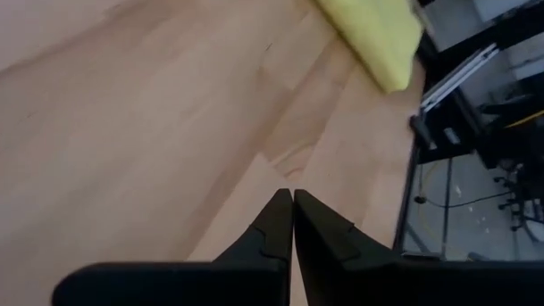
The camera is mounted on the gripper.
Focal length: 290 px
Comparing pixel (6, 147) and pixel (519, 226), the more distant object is pixel (519, 226).
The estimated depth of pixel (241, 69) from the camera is 9.8 in.
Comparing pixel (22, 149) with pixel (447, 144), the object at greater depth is pixel (447, 144).
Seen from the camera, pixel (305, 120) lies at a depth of 11.2 in.
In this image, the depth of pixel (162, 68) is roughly 7.9 in.
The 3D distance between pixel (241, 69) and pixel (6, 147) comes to 6.6 in.
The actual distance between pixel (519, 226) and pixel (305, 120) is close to 178.2 in.
